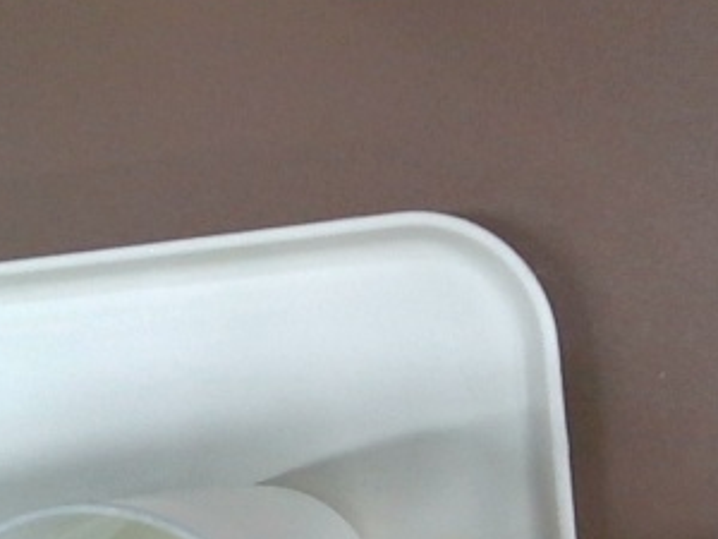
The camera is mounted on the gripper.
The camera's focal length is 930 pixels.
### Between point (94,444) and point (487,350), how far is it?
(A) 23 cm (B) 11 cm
(B)

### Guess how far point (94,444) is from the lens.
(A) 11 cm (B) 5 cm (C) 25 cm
(C)

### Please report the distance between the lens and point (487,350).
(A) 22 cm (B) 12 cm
(A)

